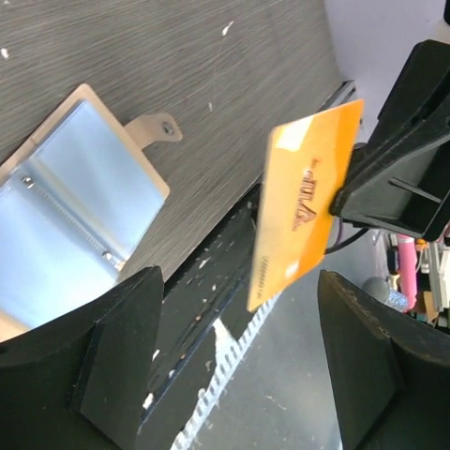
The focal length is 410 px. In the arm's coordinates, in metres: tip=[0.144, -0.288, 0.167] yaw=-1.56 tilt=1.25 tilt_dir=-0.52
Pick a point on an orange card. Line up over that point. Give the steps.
Orange card: at (310, 144)
Going straight down, the gripper lands at: (26, 270)
Offset right in the picture ~ 0.005 m
Offset up in the picture ~ 0.046 m
Picture right, in the arm's axes = (cos(yaw), sin(yaw)) = (cos(-1.56), sin(-1.56)) = (0.011, -1.000)
Picture up, in the arm's axes = (-sin(yaw), cos(yaw)) = (1.000, 0.011)
Move = offset right * picture right + offset up * picture up = 0.005 * (0.011, -1.000) + 0.046 * (1.000, 0.011) = (0.046, -0.004) m
Target = tip + move = (0.144, -0.288) + (0.046, -0.004) = (0.190, -0.292) m
Length of the move = sqrt(0.046**2 + (-0.004)**2) = 0.046 m
Lined up before moving (within 0.02 m)? 0.046 >= 0.02, so no
